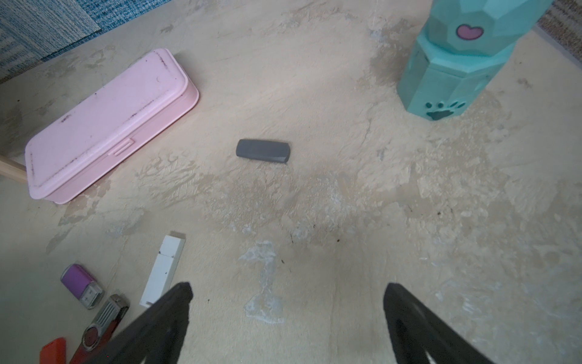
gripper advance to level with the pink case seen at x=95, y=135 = 16 cm
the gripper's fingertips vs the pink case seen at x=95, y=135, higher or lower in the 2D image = lower
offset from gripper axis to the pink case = 21 cm left; 3 cm up
